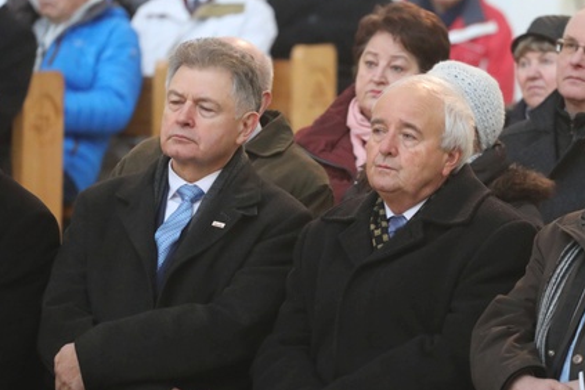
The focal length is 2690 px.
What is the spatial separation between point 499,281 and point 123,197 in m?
1.06

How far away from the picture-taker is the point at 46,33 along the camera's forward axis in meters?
10.8

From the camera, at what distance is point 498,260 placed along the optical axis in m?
6.06

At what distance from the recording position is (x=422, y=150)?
241 inches

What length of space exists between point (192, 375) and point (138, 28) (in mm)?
5833

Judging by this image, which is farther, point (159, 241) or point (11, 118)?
point (11, 118)

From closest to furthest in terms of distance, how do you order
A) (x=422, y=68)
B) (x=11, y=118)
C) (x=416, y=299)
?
(x=416, y=299) < (x=422, y=68) < (x=11, y=118)

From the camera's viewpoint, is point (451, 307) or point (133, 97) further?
point (133, 97)

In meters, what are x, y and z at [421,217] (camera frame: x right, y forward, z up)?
(0.29, 6.11, -0.05)

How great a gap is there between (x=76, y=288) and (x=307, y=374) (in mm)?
755

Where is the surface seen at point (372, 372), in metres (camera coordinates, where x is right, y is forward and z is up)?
(0.18, 5.90, -0.39)

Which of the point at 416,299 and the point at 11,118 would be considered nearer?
the point at 416,299

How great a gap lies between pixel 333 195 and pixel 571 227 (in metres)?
1.68

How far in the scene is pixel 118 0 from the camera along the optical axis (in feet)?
49.8

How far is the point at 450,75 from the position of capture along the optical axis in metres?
6.81

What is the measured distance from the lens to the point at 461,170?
6301mm

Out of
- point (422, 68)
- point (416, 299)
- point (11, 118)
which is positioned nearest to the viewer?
point (416, 299)

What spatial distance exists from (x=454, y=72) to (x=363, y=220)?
2.43ft

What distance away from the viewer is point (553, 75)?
28.5ft

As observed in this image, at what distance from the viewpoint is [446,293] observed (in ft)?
19.7

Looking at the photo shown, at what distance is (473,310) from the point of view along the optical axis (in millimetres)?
5969

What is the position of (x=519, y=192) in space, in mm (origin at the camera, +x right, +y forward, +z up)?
(559, 6610, 5)

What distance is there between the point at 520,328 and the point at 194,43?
1431 millimetres
